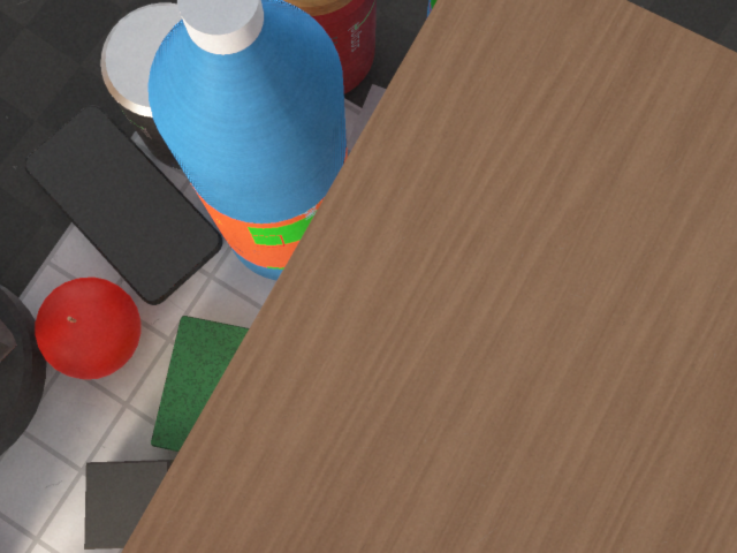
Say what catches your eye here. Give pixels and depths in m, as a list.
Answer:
- bottle (252, 119): 0.374 m
- phone (123, 204): 0.628 m

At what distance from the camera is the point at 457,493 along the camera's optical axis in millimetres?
281

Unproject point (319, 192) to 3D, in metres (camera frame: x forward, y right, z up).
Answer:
(0.464, -0.025, 0.043)

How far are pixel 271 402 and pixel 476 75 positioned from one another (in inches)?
5.06

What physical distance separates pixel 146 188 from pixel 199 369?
139 mm

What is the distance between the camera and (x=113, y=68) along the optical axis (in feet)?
1.770

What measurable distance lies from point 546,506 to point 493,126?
12.4 centimetres

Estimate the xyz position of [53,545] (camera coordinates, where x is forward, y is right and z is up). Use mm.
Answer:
(590, -206, -176)

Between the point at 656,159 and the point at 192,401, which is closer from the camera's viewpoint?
the point at 656,159

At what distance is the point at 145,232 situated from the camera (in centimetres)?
62.4

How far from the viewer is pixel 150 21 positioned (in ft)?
1.790

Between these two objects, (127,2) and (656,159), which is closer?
(656,159)

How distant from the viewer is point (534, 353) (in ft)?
0.951

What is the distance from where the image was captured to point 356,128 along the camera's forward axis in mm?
626

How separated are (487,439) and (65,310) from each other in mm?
358

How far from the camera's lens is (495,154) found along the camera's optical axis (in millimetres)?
303

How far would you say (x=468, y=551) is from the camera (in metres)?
0.278
